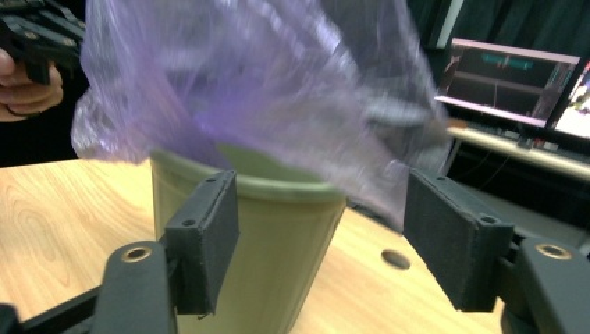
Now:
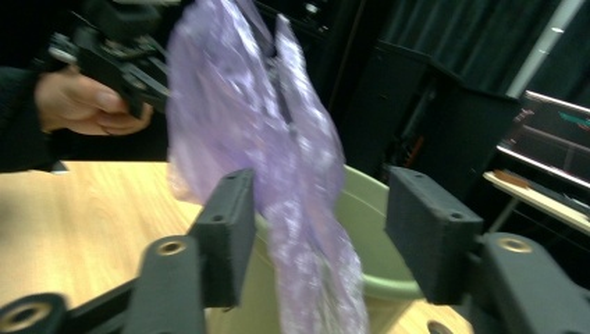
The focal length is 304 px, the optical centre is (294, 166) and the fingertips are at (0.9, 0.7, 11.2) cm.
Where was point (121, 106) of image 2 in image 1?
[17, 71]
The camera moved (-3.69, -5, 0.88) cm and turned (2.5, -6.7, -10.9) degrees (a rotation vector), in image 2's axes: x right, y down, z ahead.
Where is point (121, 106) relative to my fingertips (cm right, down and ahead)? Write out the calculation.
Same point in image 1: (17, 71)
Lens distortion: small
Without the rotation = (17, 71) rotated by (-2.5, 6.7, 10.9) degrees = (98, 51)
Parallax in y = 51 − 106 = -55 px
Pixels from centre = 51 − 166 = -115 px
Depth = (focal length × move down − pixels from centre × move ahead) ÷ parallax = (304 × (-5) − (-115) × 0.88) ÷ (-55) = (-1520 − (-101.2)) ÷ (-55) = -1418.8 ÷ (-55) = 25.8 cm
Right of the camera ≈ -14.8 cm
Down from the camera ≈ -5.2 cm
Offset = (right, down, depth) − fingertips = (-14.8, -5.2, 25.8) − (0.9, 0.7, 11.2) = (-15.7, -5.9, 14.6) cm
Between the fingers? no
